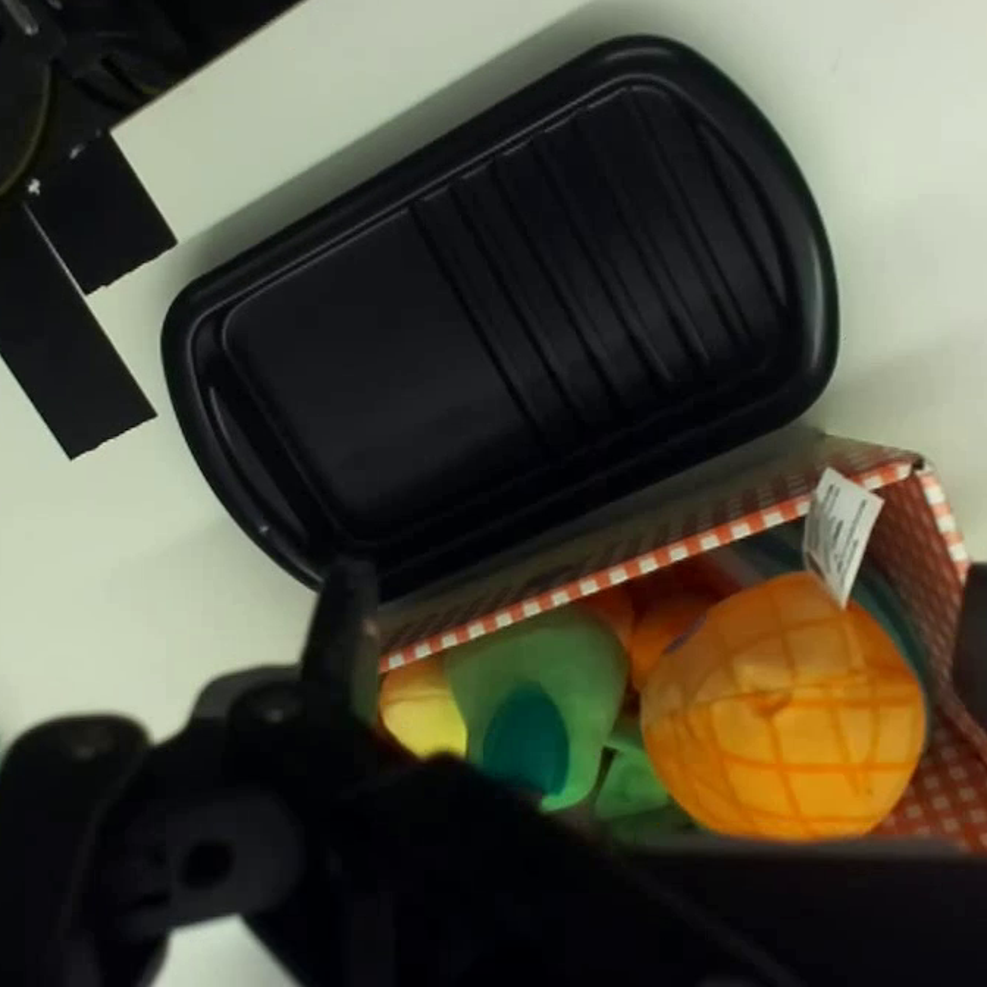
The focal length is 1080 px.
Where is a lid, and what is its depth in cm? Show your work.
Position in the image: (536, 320)
Edges: (219, 497), (800, 175)
Apparent span = sqrt((800 - 219)**2 + (497 - 175)**2) = 664 px
True span ~ 25.6 cm
Depth = focal length * true span / apparent span = 1080 * 25.6 / 664 = 41.6 cm
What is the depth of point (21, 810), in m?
0.099
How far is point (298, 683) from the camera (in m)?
0.120
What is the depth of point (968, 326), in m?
0.413
